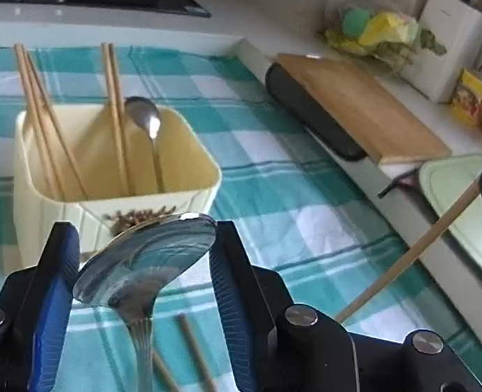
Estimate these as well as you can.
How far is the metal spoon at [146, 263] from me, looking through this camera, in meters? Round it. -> 0.12 meters
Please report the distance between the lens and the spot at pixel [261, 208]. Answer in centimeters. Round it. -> 55 centimeters
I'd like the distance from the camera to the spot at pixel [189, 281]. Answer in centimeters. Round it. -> 43 centimeters
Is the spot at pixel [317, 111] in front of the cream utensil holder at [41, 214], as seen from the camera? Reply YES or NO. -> NO
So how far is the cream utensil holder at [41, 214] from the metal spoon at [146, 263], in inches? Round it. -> 8 inches
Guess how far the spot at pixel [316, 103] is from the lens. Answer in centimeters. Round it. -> 70 centimeters
